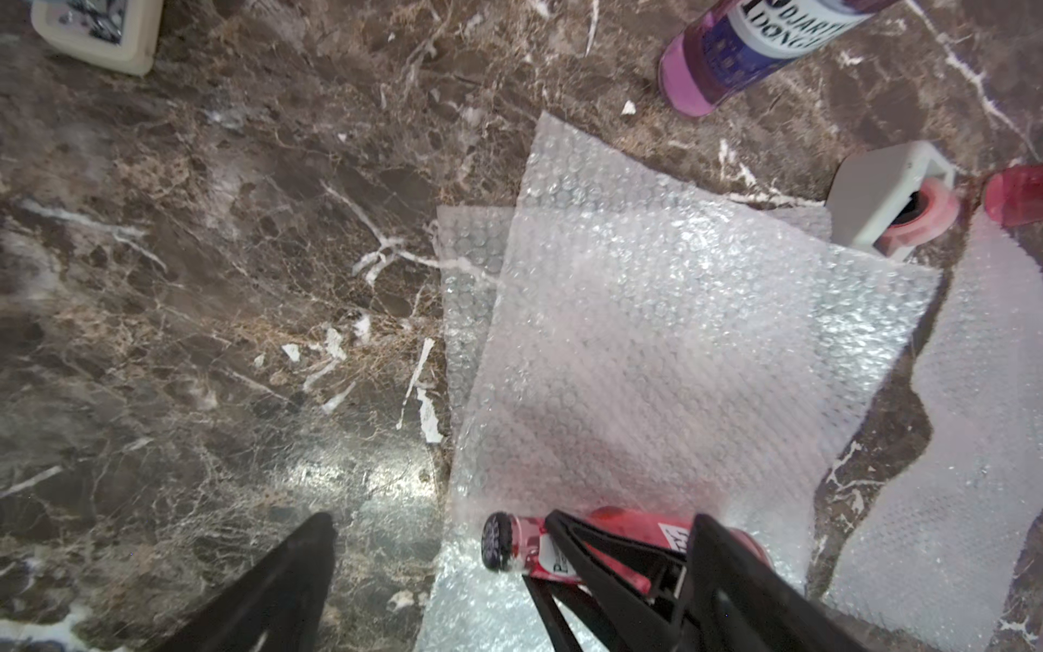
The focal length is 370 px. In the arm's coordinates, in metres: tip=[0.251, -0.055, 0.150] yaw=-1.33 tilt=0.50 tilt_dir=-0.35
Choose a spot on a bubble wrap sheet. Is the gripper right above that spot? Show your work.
Bubble wrap sheet: pixel (697, 340)
Going straight down, the gripper lands at: (444, 398)
Error right in the image: about 0.193 m
Error up in the image: about 0.027 m
Image right, in the arm's axes = (cos(yaw), sin(yaw)) = (cos(-1.33), sin(-1.33)) = (0.238, -0.971)
Image up, in the arm's axes = (-sin(yaw), cos(yaw)) = (0.971, 0.238)
Move = error right * image right + error up * image up = 0.193 * (0.238, -0.971) + 0.027 * (0.971, 0.238) = (0.072, -0.181) m
New position = tip + move = (0.251, -0.055) + (0.072, -0.181) = (0.323, -0.236) m
Length of the move = sqrt(0.072^2 + (-0.181)^2) = 0.195 m
Lined up (within 0.02 m)? 0.195 >= 0.02, so no
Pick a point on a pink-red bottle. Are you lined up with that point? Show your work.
Pink-red bottle: pixel (747, 37)
Going straight down, the gripper lands at: (444, 398)
Error right in the image: about 0.155 m
Error up in the image: about 0.187 m
Image right, in the arm's axes = (cos(yaw), sin(yaw)) = (cos(-1.33), sin(-1.33)) = (0.238, -0.971)
Image up, in the arm's axes = (-sin(yaw), cos(yaw)) = (0.971, 0.238)
Move = error right * image right + error up * image up = 0.155 * (0.238, -0.971) + 0.187 * (0.971, 0.238) = (0.218, -0.106) m
New position = tip + move = (0.251, -0.055) + (0.218, -0.106) = (0.469, -0.161) m
Length of the move = sqrt(0.218^2 + (-0.106)^2) = 0.242 m
Lined up (within 0.02 m)? 0.242 >= 0.02, so no
